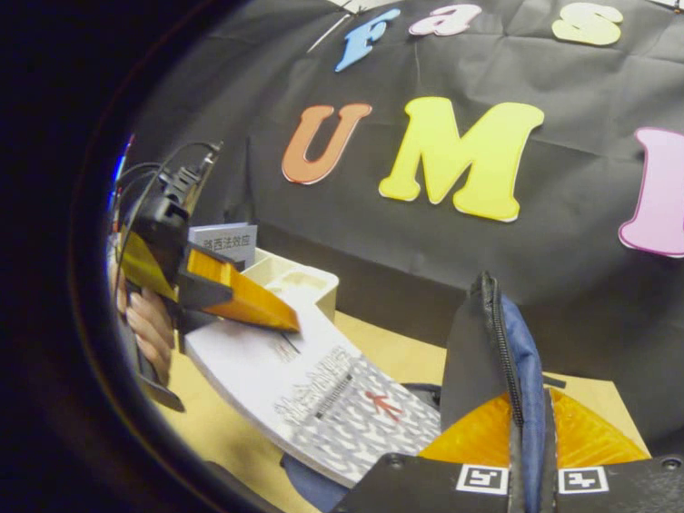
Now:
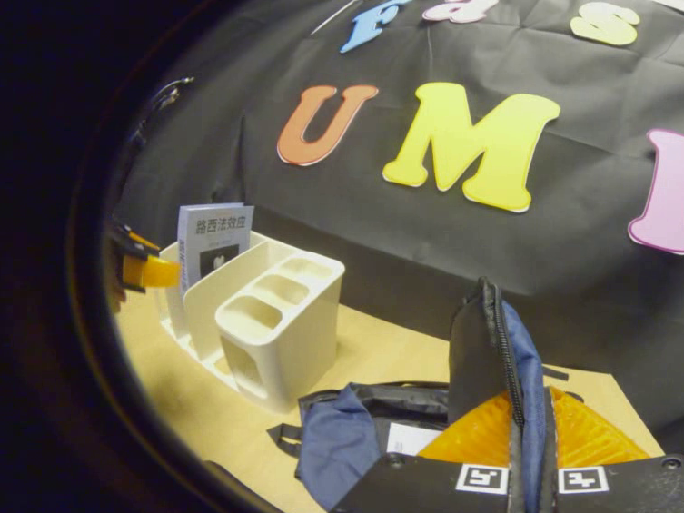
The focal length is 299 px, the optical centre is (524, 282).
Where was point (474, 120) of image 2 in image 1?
[461, 132]
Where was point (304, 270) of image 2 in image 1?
[303, 282]
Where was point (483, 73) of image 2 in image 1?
[468, 84]
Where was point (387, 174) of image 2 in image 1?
[383, 190]
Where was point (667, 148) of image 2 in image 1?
[656, 147]
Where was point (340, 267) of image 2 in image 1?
[334, 279]
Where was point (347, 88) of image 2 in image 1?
[343, 107]
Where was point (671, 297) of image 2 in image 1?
[671, 302]
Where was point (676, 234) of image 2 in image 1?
[670, 236]
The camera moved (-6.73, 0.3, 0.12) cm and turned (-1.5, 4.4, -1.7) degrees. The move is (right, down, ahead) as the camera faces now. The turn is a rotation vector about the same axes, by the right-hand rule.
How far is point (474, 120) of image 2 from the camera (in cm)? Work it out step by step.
In image 1: (461, 132)
Lens distortion: too large to triangulate
Estimated depth ≈ 61.0 cm
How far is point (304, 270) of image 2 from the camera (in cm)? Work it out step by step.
In image 1: (303, 282)
Lens distortion: too large to triangulate
Estimated depth ≈ 39.0 cm
